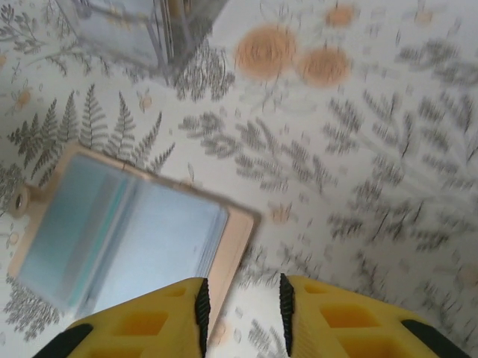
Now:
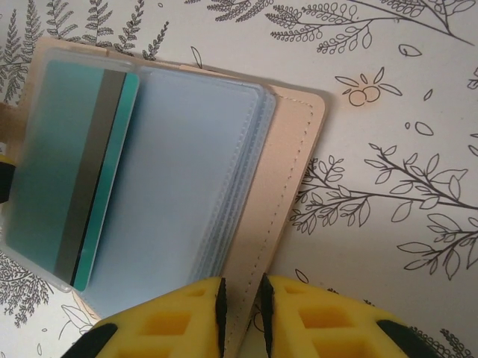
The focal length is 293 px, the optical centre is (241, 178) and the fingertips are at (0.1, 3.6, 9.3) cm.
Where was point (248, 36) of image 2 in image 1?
[223, 169]
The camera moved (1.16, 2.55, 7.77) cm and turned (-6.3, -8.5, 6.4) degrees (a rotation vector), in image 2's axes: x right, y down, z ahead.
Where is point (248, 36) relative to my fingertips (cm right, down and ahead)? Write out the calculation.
Same point in image 1: (223, 169)
Lens distortion: small
Without the rotation = (223, 169) rotated by (6.3, 8.5, -6.4) degrees = (264, 136)
Shift in y = 136 − 36 = 100 px
Pixels from centre = 136 − 178 = -42 px
Depth = (focal length × move down − pixels from centre × move ahead) / shift = (293 × 2.55 − (-42) × 7.77) / 100 = (747.15 − (-326.34)) / 100 = 1073.49 / 100 = 10.7 cm
Right of the camera = (x − centre x) × depth / focal length = (248 − 241) × 10.7 / 293 = 0.3 cm
Down from the camera = (y − centre y) × depth / focal length = (36 − 178) × 10.7 / 293 = -5.2 cm
From the fingertips = (right, down, depth) − fingertips = (0.3, -5.2, 10.7) − (0.1, 3.6, 9.3) = (0.2, -8.8, 1.4) cm
If I closed now, would that point be between the fingertips? no
